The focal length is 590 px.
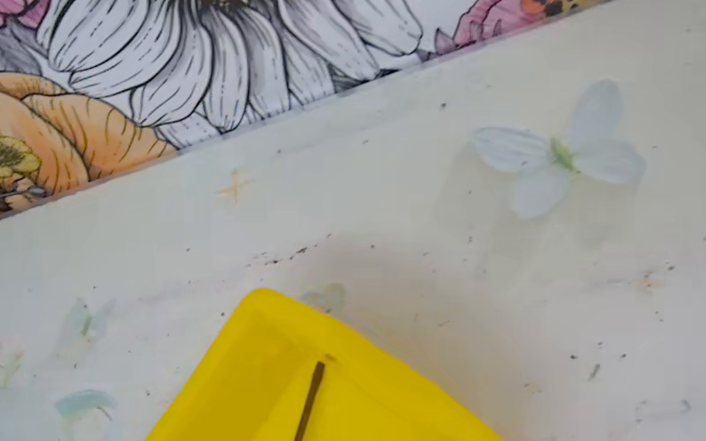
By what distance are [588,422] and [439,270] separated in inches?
5.12

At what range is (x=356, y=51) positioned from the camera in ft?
1.600

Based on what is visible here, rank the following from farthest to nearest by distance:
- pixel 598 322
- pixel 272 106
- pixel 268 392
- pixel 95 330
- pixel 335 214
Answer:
pixel 272 106 → pixel 95 330 → pixel 335 214 → pixel 268 392 → pixel 598 322

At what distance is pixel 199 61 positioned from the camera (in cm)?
48.7

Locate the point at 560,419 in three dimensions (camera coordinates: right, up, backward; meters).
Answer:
(0.116, -0.103, -0.308)

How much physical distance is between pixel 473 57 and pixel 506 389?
0.248 meters

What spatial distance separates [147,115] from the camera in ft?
1.711

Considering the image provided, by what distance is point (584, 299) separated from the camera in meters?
0.336

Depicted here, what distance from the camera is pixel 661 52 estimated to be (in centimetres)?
40.4

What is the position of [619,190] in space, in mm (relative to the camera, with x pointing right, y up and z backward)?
(171, 16, -363)

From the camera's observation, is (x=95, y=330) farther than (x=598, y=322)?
Yes

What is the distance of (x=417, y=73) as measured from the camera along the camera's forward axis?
478mm

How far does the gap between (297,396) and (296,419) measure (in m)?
0.014

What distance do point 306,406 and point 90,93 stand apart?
295mm

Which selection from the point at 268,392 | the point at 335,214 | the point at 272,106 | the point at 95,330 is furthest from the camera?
the point at 272,106

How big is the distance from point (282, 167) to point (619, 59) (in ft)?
0.857

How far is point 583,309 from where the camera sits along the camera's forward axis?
0.334m

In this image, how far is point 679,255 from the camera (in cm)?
32.7

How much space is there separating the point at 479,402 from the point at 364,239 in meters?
0.139

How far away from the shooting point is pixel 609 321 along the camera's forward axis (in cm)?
32.4

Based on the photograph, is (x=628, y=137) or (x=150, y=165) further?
(x=150, y=165)

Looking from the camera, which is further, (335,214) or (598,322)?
(335,214)

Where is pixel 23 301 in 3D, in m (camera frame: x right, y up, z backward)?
(-0.268, -0.066, -0.524)
